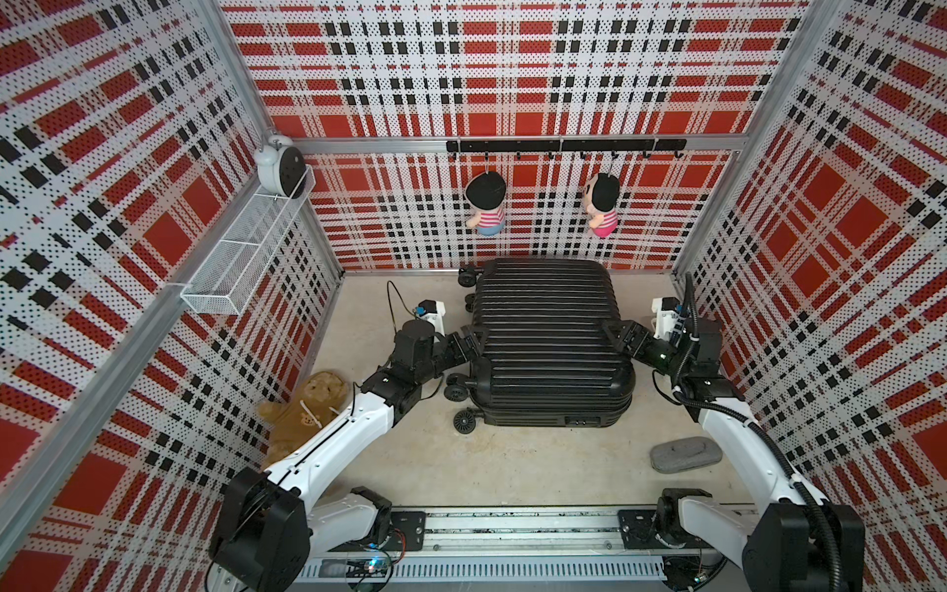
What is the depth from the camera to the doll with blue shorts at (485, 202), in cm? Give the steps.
Physical size ≈ 9.8 cm
Edges: (467, 202), (503, 202)
Size in the image = 503 - 467 = 36 px
Focal length ≈ 360 px
Distance = focal length * physical size / size in the image = 360 * 9.8 / 36 = 98.0 cm
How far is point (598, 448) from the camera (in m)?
0.867
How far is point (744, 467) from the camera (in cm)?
48.9
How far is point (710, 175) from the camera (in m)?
1.006
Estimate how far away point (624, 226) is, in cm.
116.4
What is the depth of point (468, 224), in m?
1.007
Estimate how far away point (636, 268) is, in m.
1.273
